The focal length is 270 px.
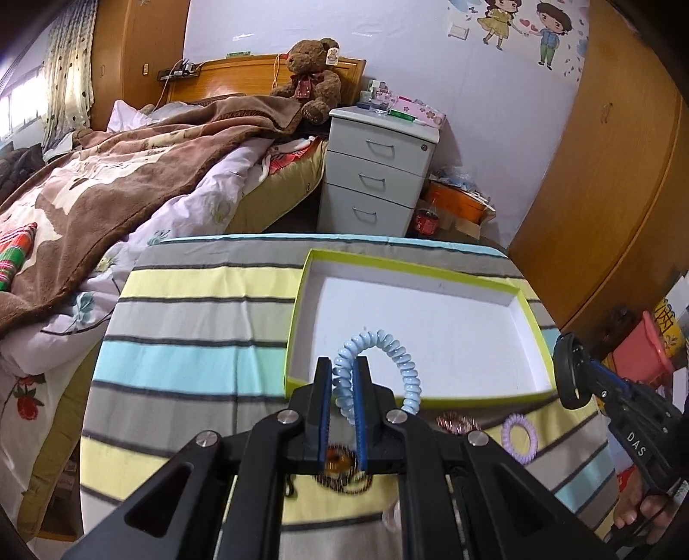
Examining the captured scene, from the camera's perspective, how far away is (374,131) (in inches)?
31.41

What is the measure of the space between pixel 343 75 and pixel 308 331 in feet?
4.283

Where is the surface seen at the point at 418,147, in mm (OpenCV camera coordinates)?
(269, -515, 789)

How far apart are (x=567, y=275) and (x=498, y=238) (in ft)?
2.338

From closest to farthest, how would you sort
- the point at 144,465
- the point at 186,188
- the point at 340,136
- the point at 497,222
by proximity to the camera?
the point at 144,465 → the point at 186,188 → the point at 340,136 → the point at 497,222

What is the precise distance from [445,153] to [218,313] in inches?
52.51

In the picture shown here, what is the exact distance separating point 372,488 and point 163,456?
0.520 feet

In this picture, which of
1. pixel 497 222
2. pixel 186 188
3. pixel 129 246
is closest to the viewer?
pixel 129 246

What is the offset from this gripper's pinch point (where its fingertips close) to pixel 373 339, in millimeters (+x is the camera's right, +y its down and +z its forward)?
(17, -12, 7)

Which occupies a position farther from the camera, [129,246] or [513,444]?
[129,246]

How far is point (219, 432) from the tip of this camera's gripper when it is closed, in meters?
0.117

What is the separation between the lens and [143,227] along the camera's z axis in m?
0.385

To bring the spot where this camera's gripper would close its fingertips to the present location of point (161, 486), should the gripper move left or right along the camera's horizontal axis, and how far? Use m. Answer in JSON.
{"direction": "left", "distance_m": 0.044}

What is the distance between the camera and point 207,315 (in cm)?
23.3

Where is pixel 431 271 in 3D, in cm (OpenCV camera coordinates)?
(10.2, -2.8, 28.6)

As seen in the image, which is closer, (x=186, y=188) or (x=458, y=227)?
(x=186, y=188)

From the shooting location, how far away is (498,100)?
0.849 m

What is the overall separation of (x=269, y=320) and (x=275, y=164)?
2.342ft

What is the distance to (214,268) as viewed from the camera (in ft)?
0.904

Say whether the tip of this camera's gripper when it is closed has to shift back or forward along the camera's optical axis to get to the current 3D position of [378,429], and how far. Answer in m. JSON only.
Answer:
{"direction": "back", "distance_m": 0.058}

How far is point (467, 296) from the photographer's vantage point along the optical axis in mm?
306

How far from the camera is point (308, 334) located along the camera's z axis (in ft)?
0.776

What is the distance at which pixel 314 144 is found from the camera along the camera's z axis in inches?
35.80

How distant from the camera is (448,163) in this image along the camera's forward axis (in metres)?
1.162

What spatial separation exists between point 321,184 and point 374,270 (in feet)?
2.786

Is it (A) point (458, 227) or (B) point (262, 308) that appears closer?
(B) point (262, 308)

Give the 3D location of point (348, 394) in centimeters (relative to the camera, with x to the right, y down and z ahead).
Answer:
(0.4, 4.7, 12.0)
